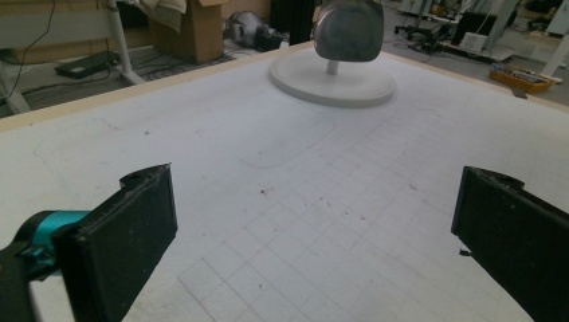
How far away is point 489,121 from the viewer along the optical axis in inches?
16.52

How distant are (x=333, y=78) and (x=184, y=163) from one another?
282mm

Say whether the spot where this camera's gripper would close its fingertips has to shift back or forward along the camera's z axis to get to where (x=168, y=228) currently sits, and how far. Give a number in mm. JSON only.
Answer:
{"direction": "back", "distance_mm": 30}

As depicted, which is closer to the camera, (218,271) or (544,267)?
(544,267)

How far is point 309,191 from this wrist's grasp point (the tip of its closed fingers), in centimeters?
15.5

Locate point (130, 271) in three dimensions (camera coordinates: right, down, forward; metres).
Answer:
(-0.036, 0.026, 0.067)

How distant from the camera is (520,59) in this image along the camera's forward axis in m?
3.314

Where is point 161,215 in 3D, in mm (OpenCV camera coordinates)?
(-34, 15, 80)

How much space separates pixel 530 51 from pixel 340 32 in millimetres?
4235

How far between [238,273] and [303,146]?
16.4cm

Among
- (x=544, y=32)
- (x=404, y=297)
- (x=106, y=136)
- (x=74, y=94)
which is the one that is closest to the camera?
(x=404, y=297)

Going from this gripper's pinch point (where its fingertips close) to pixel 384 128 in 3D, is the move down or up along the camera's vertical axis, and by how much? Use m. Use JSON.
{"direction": "up", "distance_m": 0.050}

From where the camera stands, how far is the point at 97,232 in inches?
2.22

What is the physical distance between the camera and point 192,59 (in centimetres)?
216.9

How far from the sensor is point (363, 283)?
0.198 m

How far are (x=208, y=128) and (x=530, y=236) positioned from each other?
31.2cm

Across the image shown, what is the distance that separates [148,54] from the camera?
2243mm

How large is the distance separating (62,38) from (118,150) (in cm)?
168.1

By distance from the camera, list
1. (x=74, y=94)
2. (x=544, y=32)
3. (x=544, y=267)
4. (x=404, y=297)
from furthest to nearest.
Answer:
(x=544, y=32) > (x=74, y=94) > (x=404, y=297) > (x=544, y=267)

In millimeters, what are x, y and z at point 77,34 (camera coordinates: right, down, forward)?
(-1101, -674, 1532)

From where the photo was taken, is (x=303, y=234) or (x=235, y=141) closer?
(x=303, y=234)

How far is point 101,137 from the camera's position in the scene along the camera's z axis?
0.304 m

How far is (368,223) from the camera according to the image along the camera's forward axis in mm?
241

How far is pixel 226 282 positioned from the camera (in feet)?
0.623

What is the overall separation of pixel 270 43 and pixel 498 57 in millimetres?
2437

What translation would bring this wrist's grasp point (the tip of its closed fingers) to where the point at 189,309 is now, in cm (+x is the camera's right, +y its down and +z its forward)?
(-6.7, 8.2, 6.1)
